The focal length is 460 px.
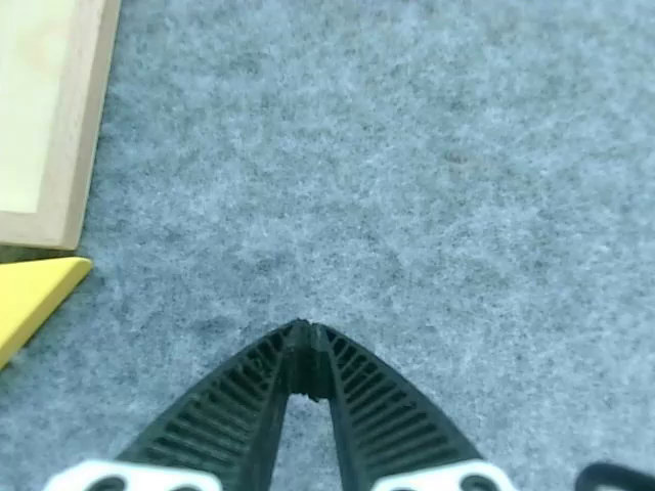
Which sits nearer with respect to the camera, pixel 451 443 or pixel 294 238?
pixel 451 443

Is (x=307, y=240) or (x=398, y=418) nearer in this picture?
(x=398, y=418)

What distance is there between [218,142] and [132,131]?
28 millimetres

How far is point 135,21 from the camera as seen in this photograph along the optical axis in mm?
154

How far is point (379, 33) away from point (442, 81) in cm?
2.6

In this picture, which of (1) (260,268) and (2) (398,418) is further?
(1) (260,268)

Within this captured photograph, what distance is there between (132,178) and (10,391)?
7.3 centimetres

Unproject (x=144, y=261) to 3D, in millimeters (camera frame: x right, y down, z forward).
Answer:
(-60, 5, 142)

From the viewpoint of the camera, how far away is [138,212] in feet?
0.474

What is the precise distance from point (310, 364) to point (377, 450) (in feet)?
0.118

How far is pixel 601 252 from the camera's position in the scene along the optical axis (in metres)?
0.137

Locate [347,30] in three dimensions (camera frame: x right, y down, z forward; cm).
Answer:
(0.2, -7.0, 15.1)

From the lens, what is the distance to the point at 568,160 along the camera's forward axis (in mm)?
141

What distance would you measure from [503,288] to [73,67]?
14.8 cm

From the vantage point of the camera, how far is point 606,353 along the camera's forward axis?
0.133 metres

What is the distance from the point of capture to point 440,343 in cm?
13.6

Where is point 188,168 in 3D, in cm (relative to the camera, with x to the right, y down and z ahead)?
(-4.8, -2.5, 14.6)

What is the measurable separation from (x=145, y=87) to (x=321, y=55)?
0.058 m

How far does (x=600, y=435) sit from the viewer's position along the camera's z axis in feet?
0.427

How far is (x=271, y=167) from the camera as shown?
14.5 centimetres

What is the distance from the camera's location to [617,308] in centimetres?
13.4
